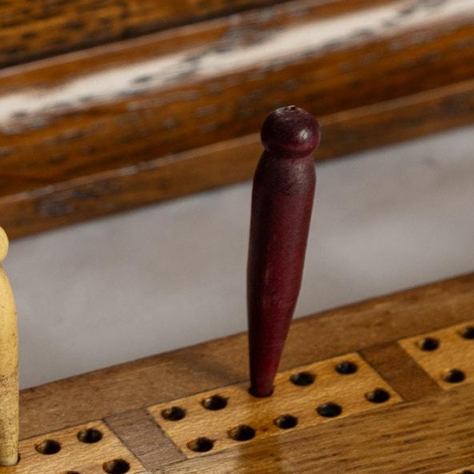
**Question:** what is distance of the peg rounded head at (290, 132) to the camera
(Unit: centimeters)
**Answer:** Approximately 32.3 centimeters

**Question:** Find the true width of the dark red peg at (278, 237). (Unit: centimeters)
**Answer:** Approximately 0.7 centimeters

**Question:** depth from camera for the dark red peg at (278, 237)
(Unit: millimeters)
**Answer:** Approximately 333 millimeters

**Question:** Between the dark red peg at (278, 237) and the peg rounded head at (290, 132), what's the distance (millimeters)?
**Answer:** Approximately 16 millimeters

